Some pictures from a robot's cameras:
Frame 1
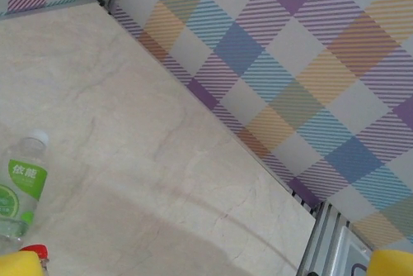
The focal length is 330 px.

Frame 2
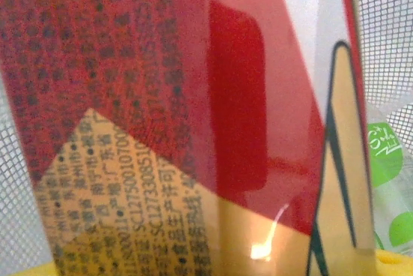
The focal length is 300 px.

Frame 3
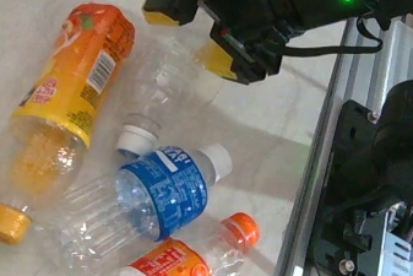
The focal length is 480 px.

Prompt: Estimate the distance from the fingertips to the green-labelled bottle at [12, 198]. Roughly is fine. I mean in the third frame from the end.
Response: Distance is 35 centimeters.

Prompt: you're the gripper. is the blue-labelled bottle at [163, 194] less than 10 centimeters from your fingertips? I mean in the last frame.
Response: No

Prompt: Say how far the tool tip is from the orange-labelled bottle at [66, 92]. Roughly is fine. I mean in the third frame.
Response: approx 29 centimeters

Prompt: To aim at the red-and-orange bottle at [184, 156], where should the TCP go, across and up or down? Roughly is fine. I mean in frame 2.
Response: 1 centimeter to the left and 5 centimeters up to line up with the red-and-orange bottle at [184, 156].

